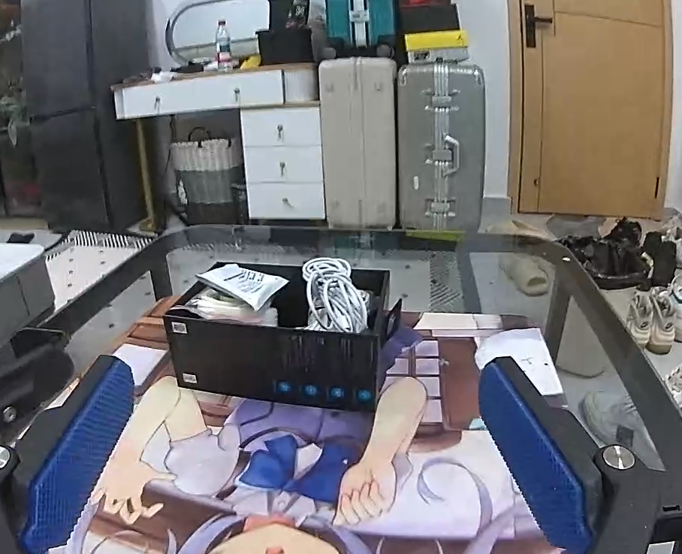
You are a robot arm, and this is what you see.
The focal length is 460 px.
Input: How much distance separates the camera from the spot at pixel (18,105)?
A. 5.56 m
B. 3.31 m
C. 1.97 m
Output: C
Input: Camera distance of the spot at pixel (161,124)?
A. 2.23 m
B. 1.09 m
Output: A
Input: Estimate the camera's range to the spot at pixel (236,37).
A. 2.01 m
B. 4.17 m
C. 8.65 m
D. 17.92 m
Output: A
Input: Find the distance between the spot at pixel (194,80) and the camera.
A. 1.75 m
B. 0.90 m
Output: A
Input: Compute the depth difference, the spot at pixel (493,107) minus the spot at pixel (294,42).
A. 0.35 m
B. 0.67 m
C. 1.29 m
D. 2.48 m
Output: A
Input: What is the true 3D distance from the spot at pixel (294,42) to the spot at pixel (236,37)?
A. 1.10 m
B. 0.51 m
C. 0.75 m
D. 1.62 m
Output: B
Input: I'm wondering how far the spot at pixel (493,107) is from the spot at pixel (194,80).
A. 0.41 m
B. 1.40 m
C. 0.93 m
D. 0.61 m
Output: B
